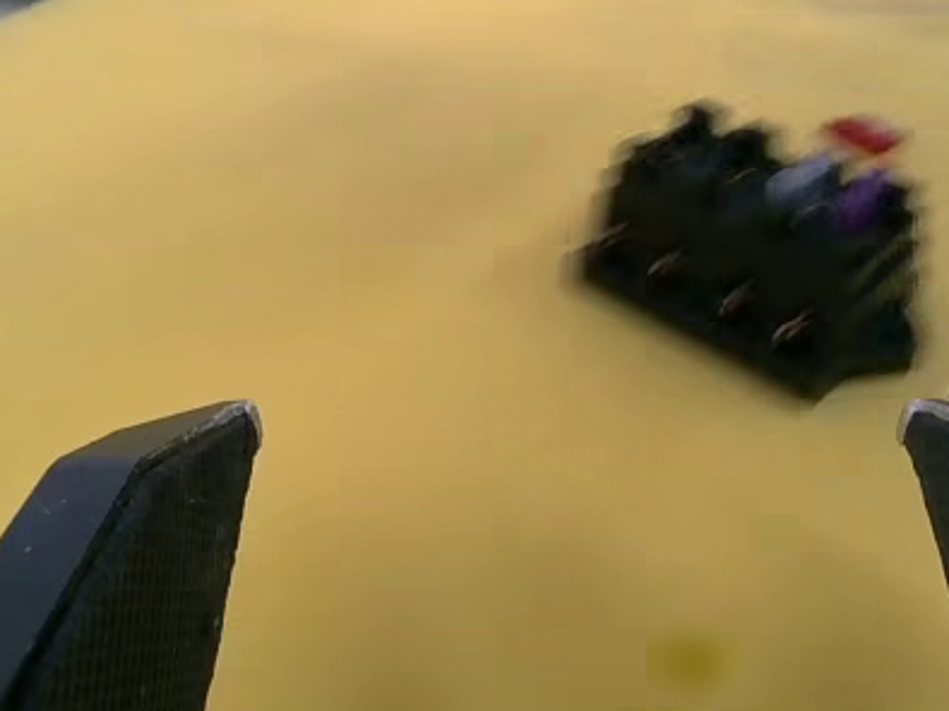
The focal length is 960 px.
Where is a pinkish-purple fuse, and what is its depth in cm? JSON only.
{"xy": [851, 207], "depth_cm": 18.5}
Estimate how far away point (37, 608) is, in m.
0.061
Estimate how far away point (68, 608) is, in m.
0.061
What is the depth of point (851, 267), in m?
0.180
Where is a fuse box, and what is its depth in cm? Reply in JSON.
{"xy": [755, 248], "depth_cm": 18.8}
